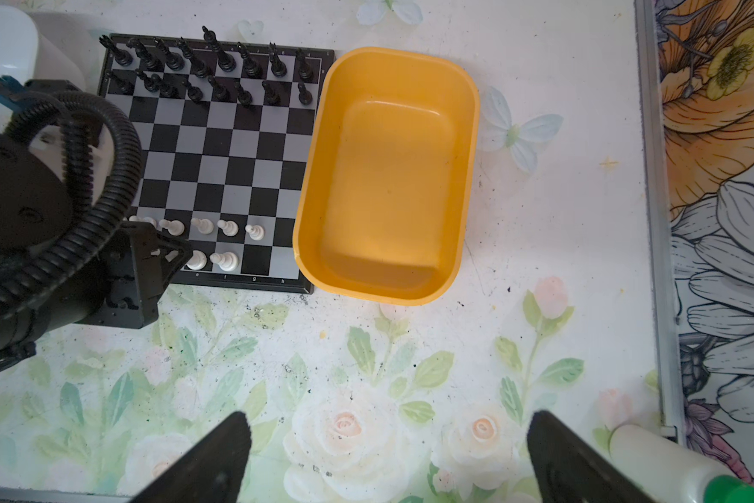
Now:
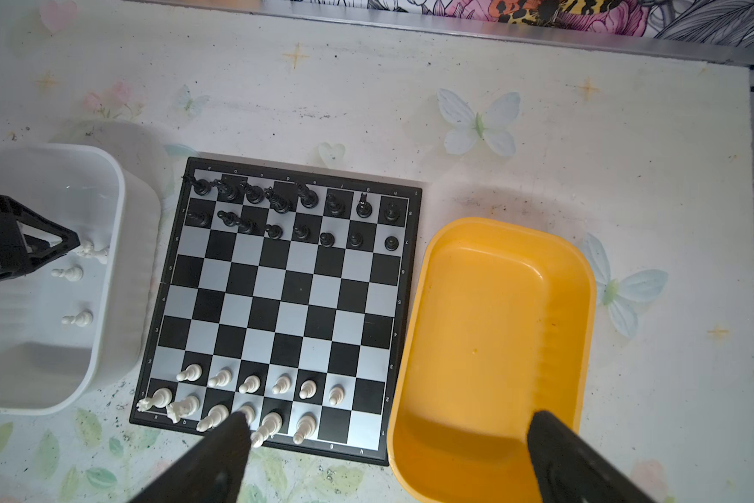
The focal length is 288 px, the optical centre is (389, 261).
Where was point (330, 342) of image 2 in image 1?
[250, 188]
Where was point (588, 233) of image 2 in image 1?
[491, 87]
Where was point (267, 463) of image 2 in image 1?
[196, 307]
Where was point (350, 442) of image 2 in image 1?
[272, 274]
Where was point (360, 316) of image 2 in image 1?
[278, 164]
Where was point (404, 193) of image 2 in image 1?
[317, 54]
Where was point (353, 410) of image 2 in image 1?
[273, 246]
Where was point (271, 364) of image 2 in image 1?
[194, 210]
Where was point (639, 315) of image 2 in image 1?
[538, 154]
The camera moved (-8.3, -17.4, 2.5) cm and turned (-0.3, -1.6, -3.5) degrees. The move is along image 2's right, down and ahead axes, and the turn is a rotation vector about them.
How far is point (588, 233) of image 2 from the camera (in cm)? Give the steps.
Same point in image 1: (491, 87)
Lens distortion: small, but non-square pixels can throw off triangulation
Depth by eye ≈ 34.4 cm
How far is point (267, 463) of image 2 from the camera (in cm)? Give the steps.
Same point in image 1: (196, 307)
Lens distortion: small, but non-square pixels can throw off triangulation
Depth by eye ≈ 31.6 cm
